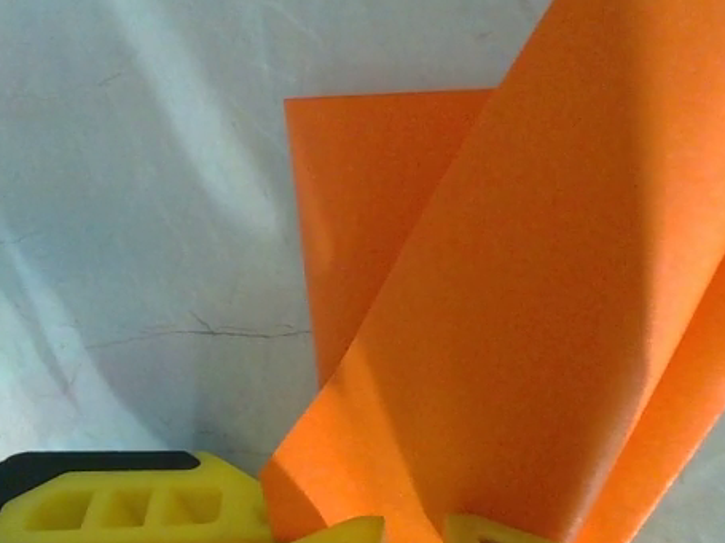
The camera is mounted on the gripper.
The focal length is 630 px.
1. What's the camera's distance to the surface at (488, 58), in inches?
I'd estimate 3.0 in.
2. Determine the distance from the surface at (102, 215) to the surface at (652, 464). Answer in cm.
It comes to 12.5 cm.
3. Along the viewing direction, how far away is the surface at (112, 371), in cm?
Depth: 16.7 cm.
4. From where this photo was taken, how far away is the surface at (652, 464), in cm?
Maybe 7.2 cm.
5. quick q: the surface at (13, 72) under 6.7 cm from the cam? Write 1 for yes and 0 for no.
0
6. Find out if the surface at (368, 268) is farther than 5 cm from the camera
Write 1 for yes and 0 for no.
1
